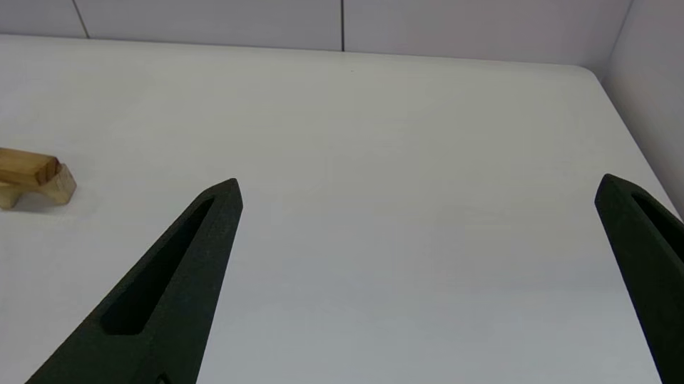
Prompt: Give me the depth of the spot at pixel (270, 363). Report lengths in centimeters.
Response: 30.4 cm.

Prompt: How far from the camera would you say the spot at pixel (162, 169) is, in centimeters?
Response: It's roughly 47.4 cm from the lens.

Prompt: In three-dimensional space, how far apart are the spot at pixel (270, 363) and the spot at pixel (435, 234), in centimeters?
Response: I'd say 17.4 cm.

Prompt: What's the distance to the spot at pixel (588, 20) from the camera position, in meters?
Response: It's 0.581 m away.

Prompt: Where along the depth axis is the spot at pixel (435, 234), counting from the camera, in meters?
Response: 0.393 m from the camera.

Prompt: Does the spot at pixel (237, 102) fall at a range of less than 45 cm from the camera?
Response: no

